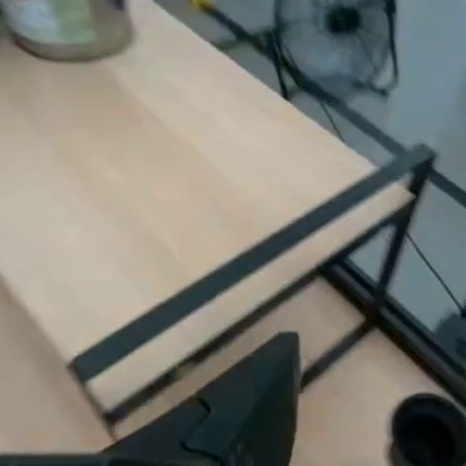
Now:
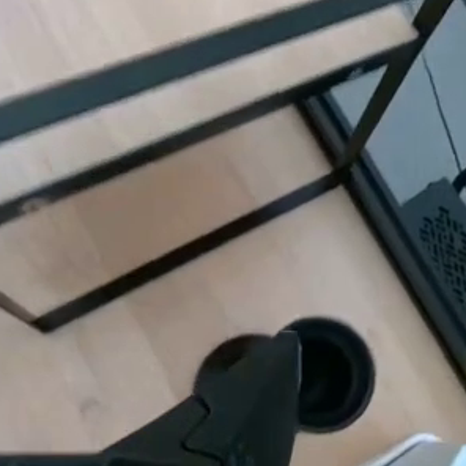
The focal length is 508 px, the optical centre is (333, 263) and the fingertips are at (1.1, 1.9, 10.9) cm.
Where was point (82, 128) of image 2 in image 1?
[210, 309]
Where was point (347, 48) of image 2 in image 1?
[369, 216]
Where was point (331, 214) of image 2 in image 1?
[374, 353]
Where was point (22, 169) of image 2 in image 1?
[175, 347]
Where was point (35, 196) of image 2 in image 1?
[185, 363]
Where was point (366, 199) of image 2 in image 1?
[401, 333]
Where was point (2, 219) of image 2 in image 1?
[164, 386]
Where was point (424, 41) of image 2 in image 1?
[415, 202]
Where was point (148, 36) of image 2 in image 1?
[236, 240]
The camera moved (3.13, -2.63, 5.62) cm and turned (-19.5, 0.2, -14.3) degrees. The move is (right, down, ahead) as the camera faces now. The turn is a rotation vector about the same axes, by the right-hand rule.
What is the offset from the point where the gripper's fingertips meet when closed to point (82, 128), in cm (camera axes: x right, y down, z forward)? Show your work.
In image 1: (210, 309)
Lens distortion: small
Corrected for the turn = (210, 309) rotated by (19.5, -0.2, 14.3) degrees = (218, 101)
Shift in x = 218 - 82 = 136 px
Pixels from centre = 218 - 333 = -115 px
Depth = (focal length * move right - pixels from centre * move ahead) / shift = (508 * 3.13 - (-115) * 5.62) / 136 = (1590.04 - (-646.3)) / 136 = 2236.34 / 136 = 16.4 cm
Right of the camera = (x - centre x) * depth / focal length = (82 - 333) * 16.4 / 508 = -8.1 cm
Down from the camera = (y - centre y) * depth / focal length = (128 - 263) * 16.4 / 508 = -4.4 cm
From the fingertips = (right, down, depth) - fingertips = (-8.1, -4.4, 16.4) - (1.1, 1.9, 10.9) = (-9.2, -6.3, 5.5) cm
Would the fingertips close on that exact spot? no
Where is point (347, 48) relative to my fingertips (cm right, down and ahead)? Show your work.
In image 1: (369, 216)
Lens distortion: small
Corrected for the turn = (369, 216) rotated by (19.5, -0.2, 14.3) degrees = (405, 42)
Shift in x = 405 - 347 = 58 px
Pixels from centre = 405 - 333 = 72 px
Depth = (focal length * move right - pixels from centre * move ahead) / shift = (508 * 3.13 - 72 * 5.62) / 58 = (1590.04 - 404.64) / 58 = 1185.4 / 58 = 20.4 cm
Right of the camera = (x - centre x) * depth / focal length = (347 - 333) * 20.4 / 508 = 0.6 cm
Down from the camera = (y - centre y) * depth / focal length = (48 - 263) * 20.4 / 508 = -8.6 cm
From the fingertips = (right, down, depth) - fingertips = (0.6, -8.6, 20.4) - (1.1, 1.9, 10.9) = (-0.5, -10.5, 9.5) cm
Would the fingertips close on that exact spot? no
